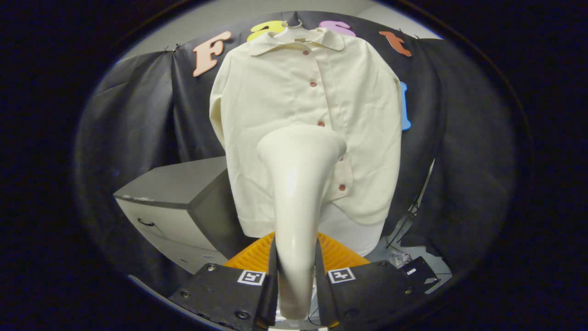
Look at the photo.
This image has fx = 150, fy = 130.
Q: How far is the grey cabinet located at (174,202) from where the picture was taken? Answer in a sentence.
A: The distance between the lens and the grey cabinet located at (174,202) is 200 mm.
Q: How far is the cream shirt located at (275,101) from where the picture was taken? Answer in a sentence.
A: The distance between the lens and the cream shirt located at (275,101) is 257 mm.
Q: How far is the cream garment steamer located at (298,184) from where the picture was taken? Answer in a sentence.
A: The distance between the lens and the cream garment steamer located at (298,184) is 113 mm.
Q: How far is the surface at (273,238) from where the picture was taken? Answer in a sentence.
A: The distance between the lens and the surface at (273,238) is 122 mm.
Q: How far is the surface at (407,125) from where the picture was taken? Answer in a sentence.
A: The distance between the lens and the surface at (407,125) is 565 mm.
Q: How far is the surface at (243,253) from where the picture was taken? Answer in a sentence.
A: The distance between the lens and the surface at (243,253) is 93 mm.
